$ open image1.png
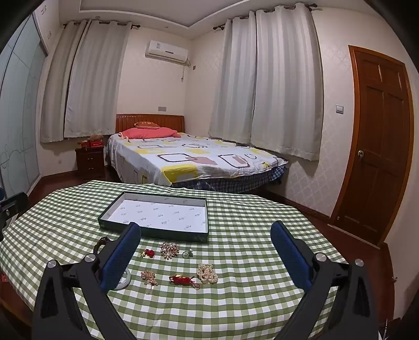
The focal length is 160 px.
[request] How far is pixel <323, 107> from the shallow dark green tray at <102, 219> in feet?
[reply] 6.4 feet
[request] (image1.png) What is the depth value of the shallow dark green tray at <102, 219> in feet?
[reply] 1.3 feet
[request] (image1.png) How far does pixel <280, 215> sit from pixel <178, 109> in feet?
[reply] 10.0 feet
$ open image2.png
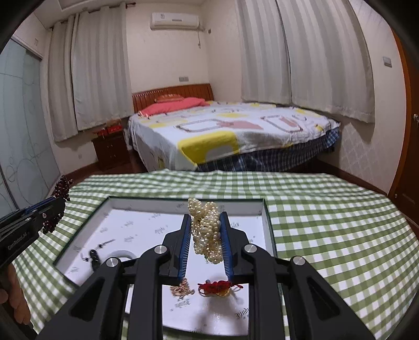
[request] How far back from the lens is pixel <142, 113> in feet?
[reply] 6.4 feet
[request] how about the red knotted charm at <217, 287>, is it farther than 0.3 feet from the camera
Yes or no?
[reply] yes
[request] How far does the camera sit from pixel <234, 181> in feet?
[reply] 1.4 feet
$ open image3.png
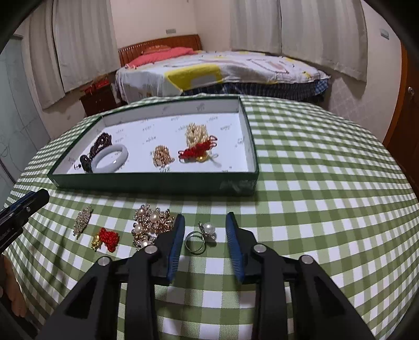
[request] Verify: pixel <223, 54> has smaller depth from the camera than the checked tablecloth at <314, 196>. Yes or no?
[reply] no
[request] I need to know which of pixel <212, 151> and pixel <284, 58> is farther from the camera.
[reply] pixel <284, 58>
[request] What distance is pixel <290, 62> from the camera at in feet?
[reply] 2.9 feet
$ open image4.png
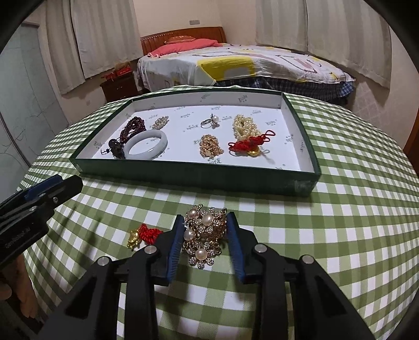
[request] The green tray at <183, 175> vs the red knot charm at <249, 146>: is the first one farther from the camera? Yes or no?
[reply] no
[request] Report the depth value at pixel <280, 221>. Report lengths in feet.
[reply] 0.4 feet
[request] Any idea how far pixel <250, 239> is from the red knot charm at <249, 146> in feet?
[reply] 0.4 feet
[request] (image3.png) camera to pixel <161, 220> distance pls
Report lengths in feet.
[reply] 0.5 feet
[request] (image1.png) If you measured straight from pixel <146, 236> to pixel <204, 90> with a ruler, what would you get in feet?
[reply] 9.3 feet
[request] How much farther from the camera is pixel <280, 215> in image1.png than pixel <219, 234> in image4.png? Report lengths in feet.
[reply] 1.5 feet
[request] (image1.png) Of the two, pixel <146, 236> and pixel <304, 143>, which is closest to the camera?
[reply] pixel <146, 236>
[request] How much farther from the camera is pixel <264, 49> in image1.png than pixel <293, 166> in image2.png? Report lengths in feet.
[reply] 2.0 feet
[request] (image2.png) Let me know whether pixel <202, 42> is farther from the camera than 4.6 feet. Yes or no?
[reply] yes
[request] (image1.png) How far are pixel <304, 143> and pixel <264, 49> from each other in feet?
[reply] 4.4 feet
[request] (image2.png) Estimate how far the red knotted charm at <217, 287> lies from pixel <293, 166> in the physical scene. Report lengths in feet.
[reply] 2.8 feet
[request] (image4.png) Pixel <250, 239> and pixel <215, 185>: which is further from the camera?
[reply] pixel <215, 185>
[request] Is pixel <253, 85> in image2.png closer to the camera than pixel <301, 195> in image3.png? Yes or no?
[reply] no
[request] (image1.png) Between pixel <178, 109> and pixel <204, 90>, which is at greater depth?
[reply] pixel <178, 109>
